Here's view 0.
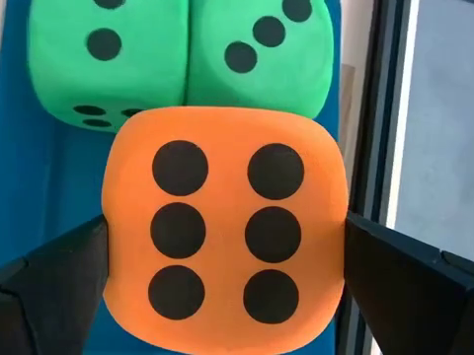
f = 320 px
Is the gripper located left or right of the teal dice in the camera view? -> right
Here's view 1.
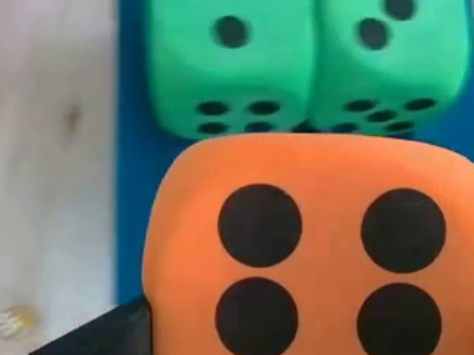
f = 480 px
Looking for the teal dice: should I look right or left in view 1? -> right
